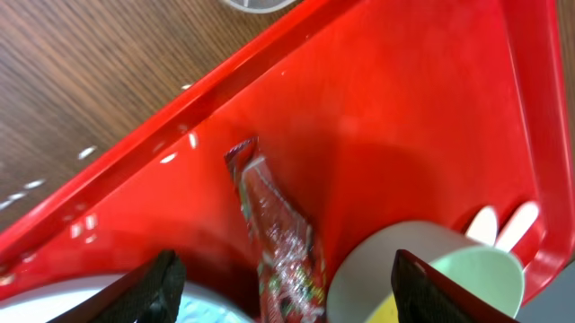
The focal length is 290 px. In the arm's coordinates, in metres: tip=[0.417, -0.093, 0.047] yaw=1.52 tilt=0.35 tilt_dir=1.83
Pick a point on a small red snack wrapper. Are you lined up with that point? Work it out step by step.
Small red snack wrapper: pixel (284, 239)
Spot straight below the gripper: (253, 201)
Error right in the picture ~ 0.013 m
Error up in the picture ~ -0.019 m
Picture right, in the arm's axes = (cos(yaw), sin(yaw)) = (cos(1.52), sin(1.52)) = (0.051, 0.999)
Picture up, in the arm's axes = (-sin(yaw), cos(yaw)) = (-0.999, 0.051)
Move = error right * picture right + error up * picture up = 0.013 * (0.051, 0.999) + (-0.019) * (-0.999, 0.051) = (0.020, 0.012) m
Target = tip + move = (0.417, -0.093) + (0.020, 0.012) = (0.437, -0.081) m
Distance to move = sqrt(0.020**2 + 0.012**2) = 0.023 m
Lined up (within 0.02 m)? 0.023 >= 0.02, so no
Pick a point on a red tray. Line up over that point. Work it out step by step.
Red tray: pixel (396, 94)
Spot straight below the gripper: (253, 201)
Error right in the picture ~ 0.081 m
Error up in the picture ~ 0.045 m
Picture right, in the arm's axes = (cos(yaw), sin(yaw)) = (cos(1.52), sin(1.52)) = (0.051, 0.999)
Picture up, in the arm's axes = (-sin(yaw), cos(yaw)) = (-0.999, 0.051)
Move = error right * picture right + error up * picture up = 0.081 * (0.051, 0.999) + 0.045 * (-0.999, 0.051) = (-0.041, 0.083) m
Target = tip + move = (0.417, -0.093) + (-0.041, 0.083) = (0.376, -0.010) m
Distance to move = sqrt((-0.041)**2 + 0.083**2) = 0.093 m
Lined up already (within 0.02 m)? 0.093 >= 0.02, so no
